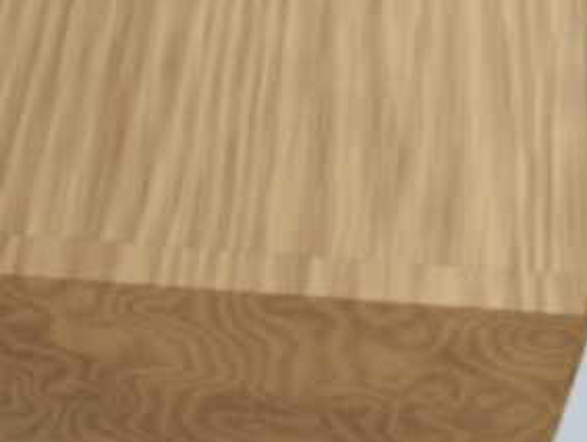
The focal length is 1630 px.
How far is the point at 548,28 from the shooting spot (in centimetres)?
35.3

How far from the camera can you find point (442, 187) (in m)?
0.331

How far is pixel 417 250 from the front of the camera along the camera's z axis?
32.3 centimetres

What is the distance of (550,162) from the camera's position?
33.4 cm

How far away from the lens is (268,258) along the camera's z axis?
1.055ft

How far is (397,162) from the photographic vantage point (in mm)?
334
